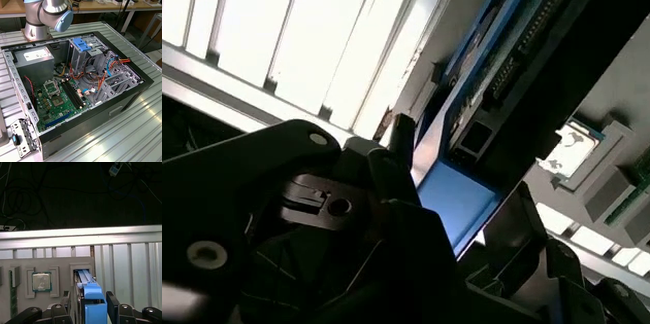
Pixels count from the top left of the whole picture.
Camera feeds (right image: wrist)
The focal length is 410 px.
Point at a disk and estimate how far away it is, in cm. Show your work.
Pixel: (569, 151)
Edges: (551, 171), (585, 128)
Span in the image = √((585 - 551)² + (171 - 128)²) = 55 px
Physical span ≈ 3.4 cm
Depth = focal length × physical span / span in the image = 410 × 3.4 / 55 = 25.3 cm
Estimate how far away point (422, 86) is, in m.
0.246
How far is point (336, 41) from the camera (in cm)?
25.0
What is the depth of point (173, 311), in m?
0.061
